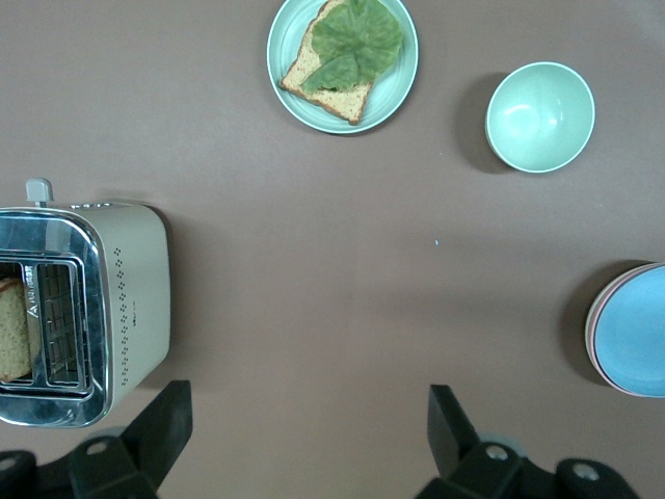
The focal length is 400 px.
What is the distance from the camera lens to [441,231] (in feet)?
1.912

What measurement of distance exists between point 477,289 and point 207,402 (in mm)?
454

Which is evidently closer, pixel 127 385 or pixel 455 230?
pixel 127 385

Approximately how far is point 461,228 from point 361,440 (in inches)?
14.45

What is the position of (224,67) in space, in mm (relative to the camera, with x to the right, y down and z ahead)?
(-153, -258, 554)

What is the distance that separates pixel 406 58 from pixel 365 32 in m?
0.065

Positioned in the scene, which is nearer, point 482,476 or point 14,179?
point 482,476

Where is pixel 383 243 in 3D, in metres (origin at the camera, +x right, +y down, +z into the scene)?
(0.070, -0.015, 0.588)

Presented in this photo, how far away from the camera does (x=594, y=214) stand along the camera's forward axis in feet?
1.879

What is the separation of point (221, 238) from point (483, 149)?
396 millimetres

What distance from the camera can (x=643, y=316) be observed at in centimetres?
57.5

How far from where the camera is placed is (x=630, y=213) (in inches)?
22.49

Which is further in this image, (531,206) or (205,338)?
(205,338)

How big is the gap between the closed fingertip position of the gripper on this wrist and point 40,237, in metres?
0.401

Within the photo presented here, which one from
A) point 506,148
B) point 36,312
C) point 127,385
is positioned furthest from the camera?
point 506,148

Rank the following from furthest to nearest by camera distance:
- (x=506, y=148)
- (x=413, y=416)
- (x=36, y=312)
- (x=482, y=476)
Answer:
(x=413, y=416) > (x=506, y=148) > (x=36, y=312) > (x=482, y=476)

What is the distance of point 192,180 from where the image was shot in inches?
22.84

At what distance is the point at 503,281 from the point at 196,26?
562mm

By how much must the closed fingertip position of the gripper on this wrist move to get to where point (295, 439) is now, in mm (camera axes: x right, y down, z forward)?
(-54, 234, 477)

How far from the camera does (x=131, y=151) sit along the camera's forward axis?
22.65 inches

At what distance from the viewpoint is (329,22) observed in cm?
51.5

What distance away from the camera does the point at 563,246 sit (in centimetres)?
58.1

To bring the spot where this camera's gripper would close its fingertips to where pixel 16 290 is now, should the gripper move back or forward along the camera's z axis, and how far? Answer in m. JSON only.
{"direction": "forward", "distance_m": 0.261}

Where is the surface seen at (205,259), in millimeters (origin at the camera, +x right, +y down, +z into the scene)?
(-194, 8, 599)

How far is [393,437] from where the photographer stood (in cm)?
63.6

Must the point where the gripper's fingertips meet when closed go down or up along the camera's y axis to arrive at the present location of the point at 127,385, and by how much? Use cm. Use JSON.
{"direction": "down", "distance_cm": 9.9}

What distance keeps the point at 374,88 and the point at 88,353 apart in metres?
0.480
